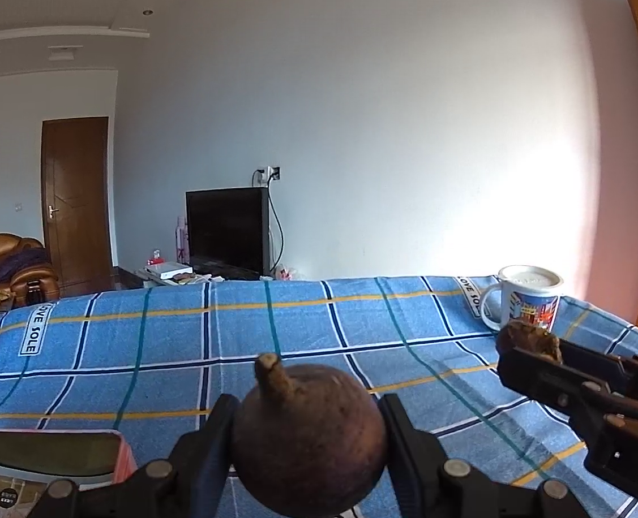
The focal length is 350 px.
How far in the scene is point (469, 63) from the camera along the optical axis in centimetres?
104.4

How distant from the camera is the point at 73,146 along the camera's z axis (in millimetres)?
3280

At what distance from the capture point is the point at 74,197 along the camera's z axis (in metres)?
3.404

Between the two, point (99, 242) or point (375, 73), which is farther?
point (99, 242)

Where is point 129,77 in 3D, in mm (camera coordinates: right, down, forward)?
(-2135, -2227, 3200)

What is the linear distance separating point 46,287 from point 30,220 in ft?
4.079

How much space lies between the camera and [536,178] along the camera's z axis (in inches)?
38.00

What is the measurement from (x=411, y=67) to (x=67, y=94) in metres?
4.039

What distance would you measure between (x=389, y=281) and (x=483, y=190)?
32.66 inches

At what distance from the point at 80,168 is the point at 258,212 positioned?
3.281m

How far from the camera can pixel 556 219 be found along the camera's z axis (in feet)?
3.078

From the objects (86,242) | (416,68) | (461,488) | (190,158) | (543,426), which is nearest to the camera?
(461,488)

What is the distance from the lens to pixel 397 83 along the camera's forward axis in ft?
4.110

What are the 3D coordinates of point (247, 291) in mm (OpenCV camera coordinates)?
(-90, 40, 428)

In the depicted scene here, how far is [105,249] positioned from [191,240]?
8.352 ft

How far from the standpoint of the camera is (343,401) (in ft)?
0.285

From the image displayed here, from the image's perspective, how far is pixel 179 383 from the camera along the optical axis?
0.304m

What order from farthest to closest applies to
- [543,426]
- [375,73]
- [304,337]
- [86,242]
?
[86,242], [375,73], [304,337], [543,426]

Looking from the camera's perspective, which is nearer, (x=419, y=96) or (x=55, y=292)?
(x=419, y=96)

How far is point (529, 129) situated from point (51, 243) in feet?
14.684

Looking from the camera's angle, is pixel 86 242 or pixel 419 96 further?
pixel 86 242

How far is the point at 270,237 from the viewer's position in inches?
72.27

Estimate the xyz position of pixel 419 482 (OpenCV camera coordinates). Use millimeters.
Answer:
(25, 52, 67)
